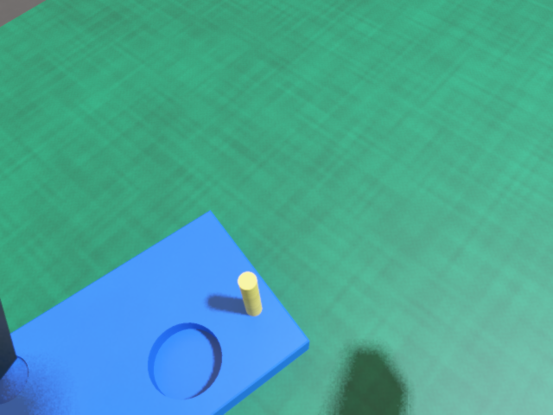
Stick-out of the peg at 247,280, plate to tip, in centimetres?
about 2.4 cm
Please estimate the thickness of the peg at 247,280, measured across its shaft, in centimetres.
about 0.5 cm
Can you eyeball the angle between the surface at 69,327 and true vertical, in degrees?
about 90°
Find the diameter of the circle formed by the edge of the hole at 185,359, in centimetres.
about 2.2 cm
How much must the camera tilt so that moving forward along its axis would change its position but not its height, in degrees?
about 60°
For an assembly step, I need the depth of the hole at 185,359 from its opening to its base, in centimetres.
about 0.7 cm
